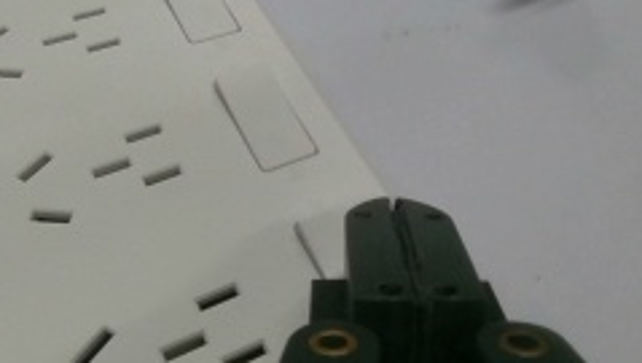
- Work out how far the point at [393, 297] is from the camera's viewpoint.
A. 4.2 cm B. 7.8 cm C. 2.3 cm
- B
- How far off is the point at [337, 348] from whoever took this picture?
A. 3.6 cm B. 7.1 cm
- B
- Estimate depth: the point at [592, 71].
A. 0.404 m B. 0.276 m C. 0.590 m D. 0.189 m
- D
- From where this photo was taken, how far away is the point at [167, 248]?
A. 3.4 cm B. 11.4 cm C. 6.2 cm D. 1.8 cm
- B
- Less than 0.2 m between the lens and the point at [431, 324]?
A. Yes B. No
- A
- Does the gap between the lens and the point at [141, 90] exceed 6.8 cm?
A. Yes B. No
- A
